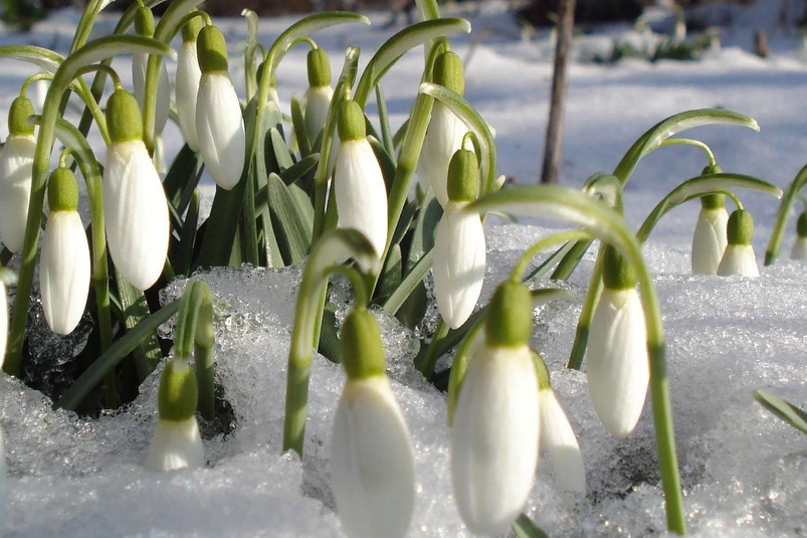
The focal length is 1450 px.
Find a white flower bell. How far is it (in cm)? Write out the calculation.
Location: (496, 418)
Edge pixels: (484, 534), (511, 281)
Span in pixels = sqrt((511 - 484)^2 + (534 - 281)^2) = 254 px
Real span ≈ 2.8 cm
Distance = focal length * real span / span in pixels = 1450 * 2.8 / 254 = 16.0 cm
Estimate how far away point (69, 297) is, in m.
0.203
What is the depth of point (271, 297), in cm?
23.1
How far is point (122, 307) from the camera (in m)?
0.236
